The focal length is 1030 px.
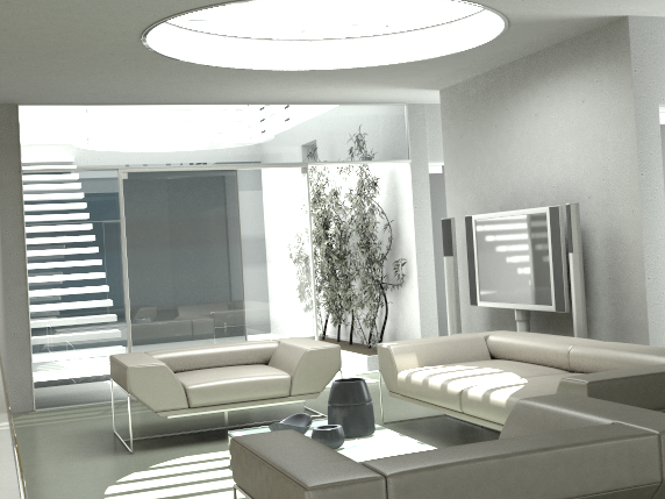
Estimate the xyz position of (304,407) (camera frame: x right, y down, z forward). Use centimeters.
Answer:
(-22, 127, 836)

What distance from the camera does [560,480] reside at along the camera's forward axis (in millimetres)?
3249

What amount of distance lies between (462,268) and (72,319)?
3531 mm

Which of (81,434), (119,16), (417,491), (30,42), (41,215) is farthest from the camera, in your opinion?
(41,215)

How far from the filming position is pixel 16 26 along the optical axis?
6357 mm

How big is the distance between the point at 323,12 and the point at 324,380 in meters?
2.65

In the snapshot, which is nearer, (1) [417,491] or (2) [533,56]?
(1) [417,491]

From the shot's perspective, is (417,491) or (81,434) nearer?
(417,491)

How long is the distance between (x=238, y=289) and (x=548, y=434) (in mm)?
6677

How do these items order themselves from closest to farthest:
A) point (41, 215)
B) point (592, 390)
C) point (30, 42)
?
point (592, 390), point (30, 42), point (41, 215)

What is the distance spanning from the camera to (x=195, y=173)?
982 centimetres

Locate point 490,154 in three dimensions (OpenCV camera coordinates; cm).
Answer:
(136, -82, 880)

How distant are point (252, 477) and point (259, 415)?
4.54 m

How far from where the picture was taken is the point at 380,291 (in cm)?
1105

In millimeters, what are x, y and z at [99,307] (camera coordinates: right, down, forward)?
(-2086, 521, 9566)

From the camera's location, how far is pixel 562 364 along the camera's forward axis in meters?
6.28

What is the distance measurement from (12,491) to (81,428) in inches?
82.9

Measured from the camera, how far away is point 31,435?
8.01 m

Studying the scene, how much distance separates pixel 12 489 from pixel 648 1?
4.82 m

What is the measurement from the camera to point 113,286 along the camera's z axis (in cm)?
961

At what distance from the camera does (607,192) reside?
711 cm

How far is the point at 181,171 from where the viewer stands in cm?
977

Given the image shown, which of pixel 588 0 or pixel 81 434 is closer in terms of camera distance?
pixel 588 0
